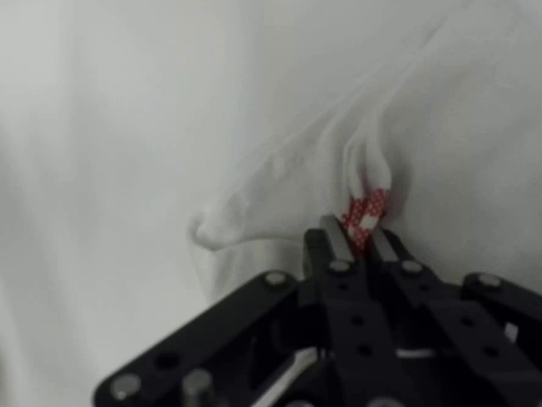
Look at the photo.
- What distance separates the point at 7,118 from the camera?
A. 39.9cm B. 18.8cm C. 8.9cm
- B.
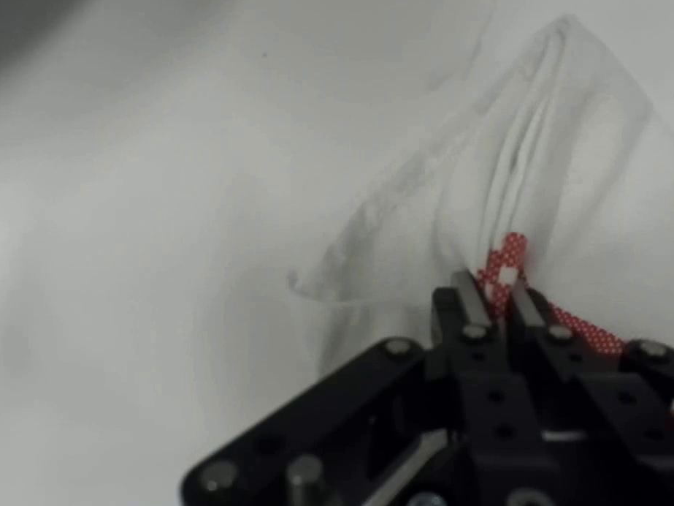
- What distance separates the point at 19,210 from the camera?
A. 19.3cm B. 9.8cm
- A.
